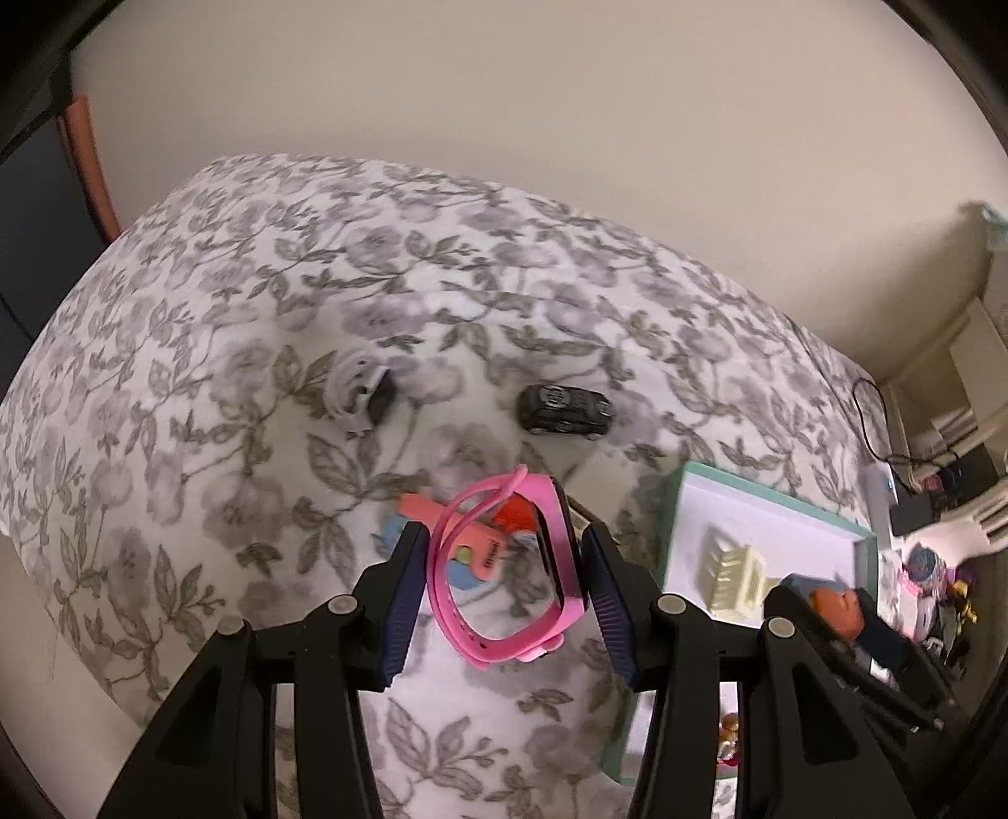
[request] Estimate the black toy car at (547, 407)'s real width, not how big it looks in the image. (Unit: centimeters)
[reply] about 3 cm
